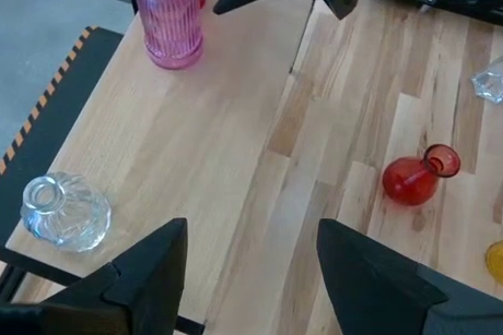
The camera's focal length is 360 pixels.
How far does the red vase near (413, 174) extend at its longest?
100 mm.

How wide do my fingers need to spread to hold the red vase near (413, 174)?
55 mm.

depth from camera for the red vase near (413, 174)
450 mm.

